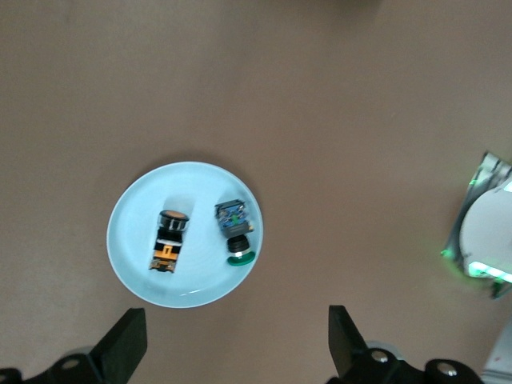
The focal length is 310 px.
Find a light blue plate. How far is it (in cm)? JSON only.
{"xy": [189, 187], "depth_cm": 37.9}
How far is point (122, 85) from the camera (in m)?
0.34
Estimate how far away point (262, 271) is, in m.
0.43
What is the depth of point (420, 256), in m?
0.53
